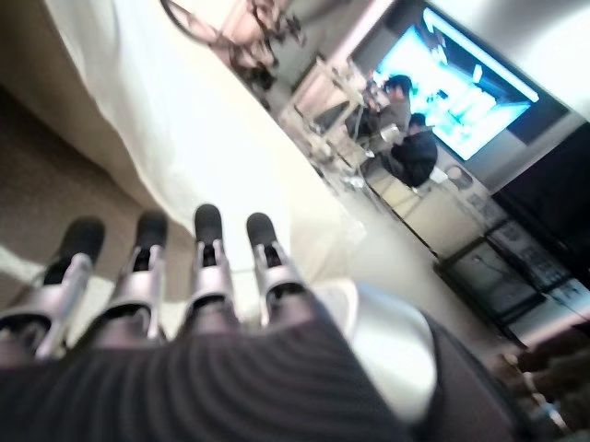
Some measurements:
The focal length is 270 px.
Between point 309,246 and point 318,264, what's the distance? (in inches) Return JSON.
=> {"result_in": 1.7}
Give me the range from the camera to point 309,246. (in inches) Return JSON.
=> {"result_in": 21.5}
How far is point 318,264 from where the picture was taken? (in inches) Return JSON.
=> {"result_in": 21.7}
